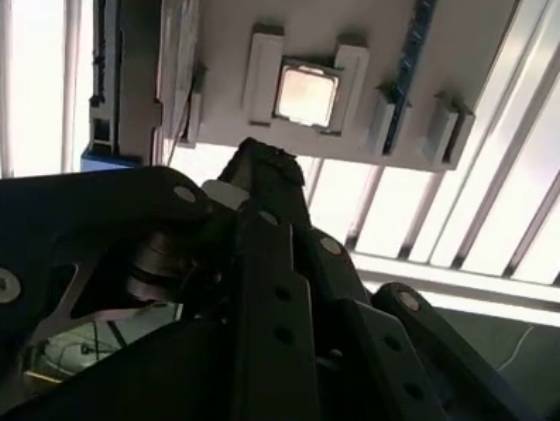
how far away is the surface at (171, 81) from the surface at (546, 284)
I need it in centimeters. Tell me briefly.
It's about 34.8 cm.
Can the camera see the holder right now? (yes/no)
Yes.
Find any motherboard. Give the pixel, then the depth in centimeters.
I can't see the motherboard here.
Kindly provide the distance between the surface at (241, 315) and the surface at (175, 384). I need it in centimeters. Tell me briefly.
Roughly 1.5 cm in a straight line.
